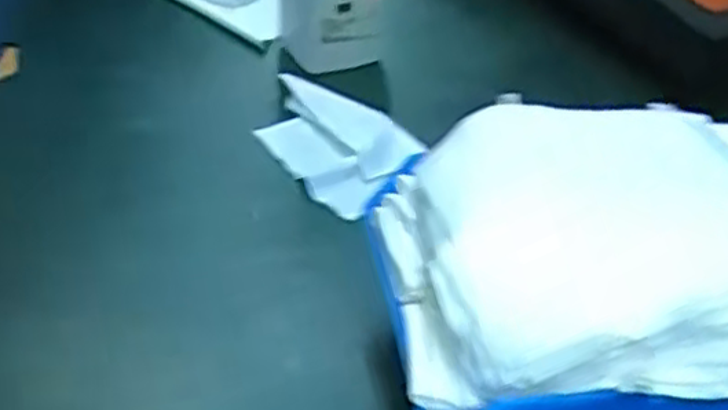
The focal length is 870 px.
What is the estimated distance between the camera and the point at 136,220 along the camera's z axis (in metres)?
0.391

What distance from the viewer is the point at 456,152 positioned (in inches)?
12.66

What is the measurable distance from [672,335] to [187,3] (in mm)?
438

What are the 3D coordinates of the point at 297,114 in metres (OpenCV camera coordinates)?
(-0.037, -0.049, 0.473)

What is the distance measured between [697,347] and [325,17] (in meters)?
0.288

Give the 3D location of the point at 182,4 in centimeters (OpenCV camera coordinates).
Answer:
(-12.7, -13.9, 59.9)

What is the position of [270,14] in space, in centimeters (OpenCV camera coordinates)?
(-6.3, -12.6, 57.5)

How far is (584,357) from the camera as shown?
251 millimetres

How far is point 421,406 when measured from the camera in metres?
0.275

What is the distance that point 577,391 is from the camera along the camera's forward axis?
10.09 inches

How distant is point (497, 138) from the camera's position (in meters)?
0.321

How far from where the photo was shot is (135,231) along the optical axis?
0.387m

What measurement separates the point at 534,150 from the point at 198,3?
13.35 inches

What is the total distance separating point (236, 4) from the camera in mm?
584

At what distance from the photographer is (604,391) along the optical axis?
0.257 m
